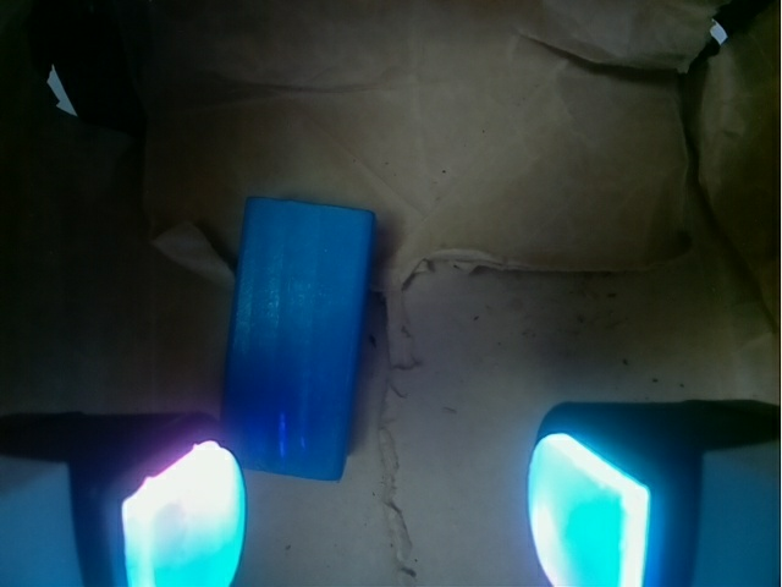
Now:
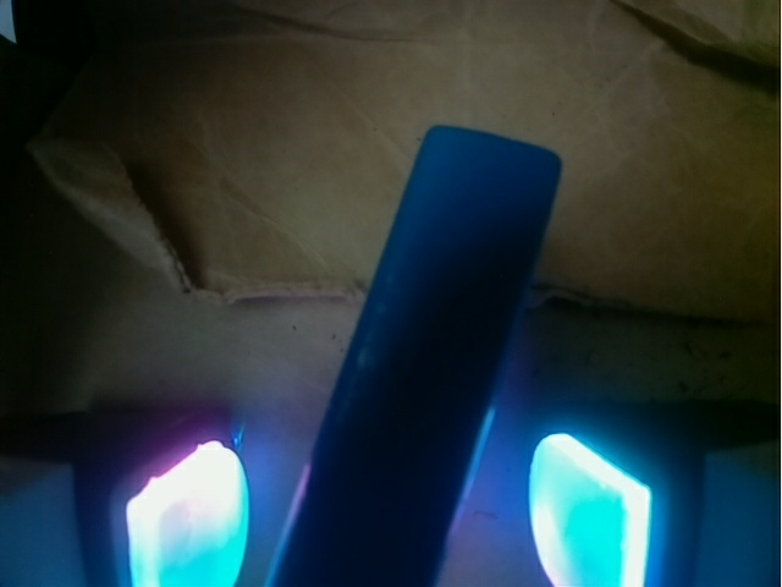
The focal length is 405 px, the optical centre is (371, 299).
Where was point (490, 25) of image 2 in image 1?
[432, 68]
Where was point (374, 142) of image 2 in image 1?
[355, 169]
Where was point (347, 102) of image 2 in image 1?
[333, 142]
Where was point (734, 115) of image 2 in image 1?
[625, 113]
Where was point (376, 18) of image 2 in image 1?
[348, 76]
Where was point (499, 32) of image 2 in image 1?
[438, 73]
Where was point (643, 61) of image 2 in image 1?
[551, 79]
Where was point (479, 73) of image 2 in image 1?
[426, 108]
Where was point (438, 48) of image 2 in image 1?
[394, 92]
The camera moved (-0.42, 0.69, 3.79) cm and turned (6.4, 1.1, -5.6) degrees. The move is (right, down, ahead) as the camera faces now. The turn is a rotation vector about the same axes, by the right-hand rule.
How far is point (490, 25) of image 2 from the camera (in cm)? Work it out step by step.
In image 1: (432, 68)
Lens distortion: too large to triangulate
Depth ≈ 8.1 cm
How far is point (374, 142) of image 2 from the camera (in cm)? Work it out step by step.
In image 1: (355, 169)
Lens distortion: small
With the camera's turn undone = (355, 169) rotated by (-6.4, -1.1, 5.6) degrees = (358, 216)
Parallax in y = 216 - 142 = 74 px
Pixels from centre = 216 - 299 = -83 px
Depth = (focal length × move down - pixels from centre × move ahead) / parallax = (405 × 0.69 - (-83) × 3.79) / 74 = (279.45 - (-314.57)) / 74 = 594.02 / 74 = 8.0 cm
